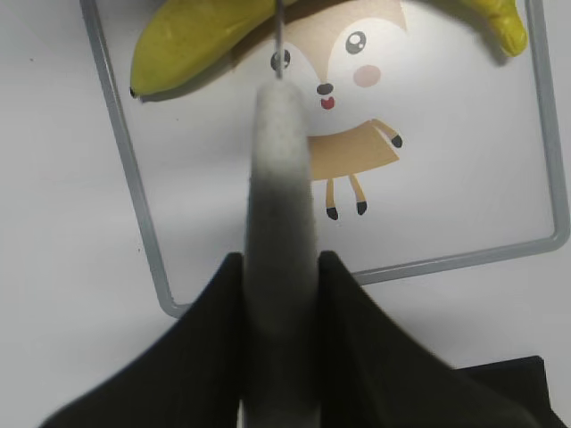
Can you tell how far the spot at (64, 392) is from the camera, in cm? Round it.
27 cm

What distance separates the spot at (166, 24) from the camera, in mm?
193 mm

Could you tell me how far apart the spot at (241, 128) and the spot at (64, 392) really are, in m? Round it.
0.20 m

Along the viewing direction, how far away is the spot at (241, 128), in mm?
228 mm

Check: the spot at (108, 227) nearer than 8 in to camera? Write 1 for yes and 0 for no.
0

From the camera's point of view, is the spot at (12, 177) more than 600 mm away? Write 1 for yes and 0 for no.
0

